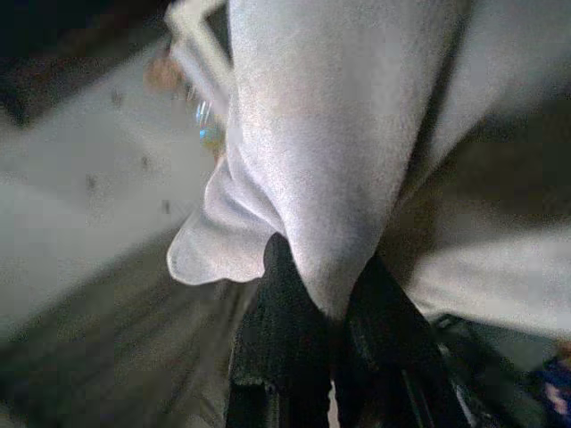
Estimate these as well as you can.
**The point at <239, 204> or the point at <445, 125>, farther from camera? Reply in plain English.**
That would be the point at <239, 204>.

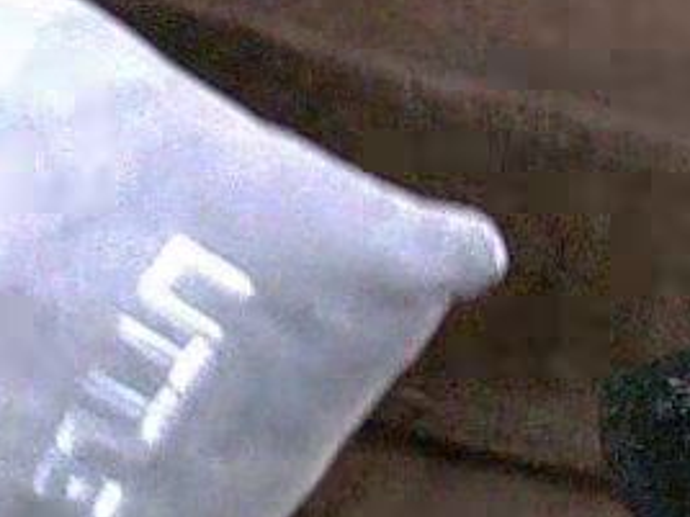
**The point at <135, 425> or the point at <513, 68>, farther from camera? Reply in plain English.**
That would be the point at <513, 68>.

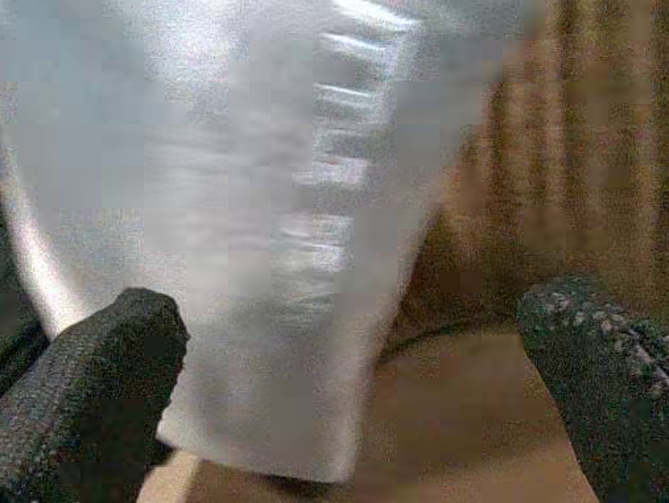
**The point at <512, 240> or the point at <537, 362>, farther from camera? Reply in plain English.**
That would be the point at <512, 240>.

